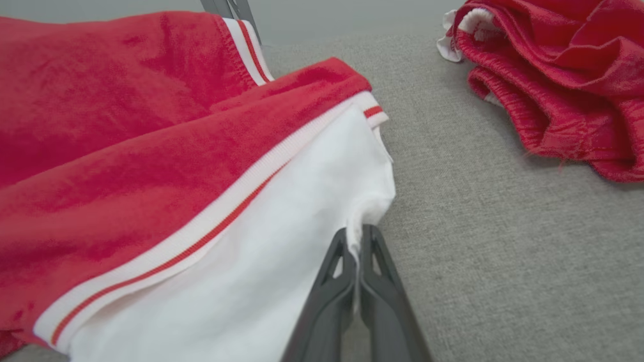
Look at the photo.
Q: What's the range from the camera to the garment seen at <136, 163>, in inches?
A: 5.5 inches
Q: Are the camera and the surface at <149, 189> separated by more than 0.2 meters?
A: no
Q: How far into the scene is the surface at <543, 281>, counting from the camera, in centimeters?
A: 10.3 centimeters
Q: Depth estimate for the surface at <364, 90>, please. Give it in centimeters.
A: 15.0 centimeters
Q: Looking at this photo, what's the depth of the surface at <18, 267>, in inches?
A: 4.9 inches
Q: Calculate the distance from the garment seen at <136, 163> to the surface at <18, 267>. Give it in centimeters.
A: 5.7 centimeters
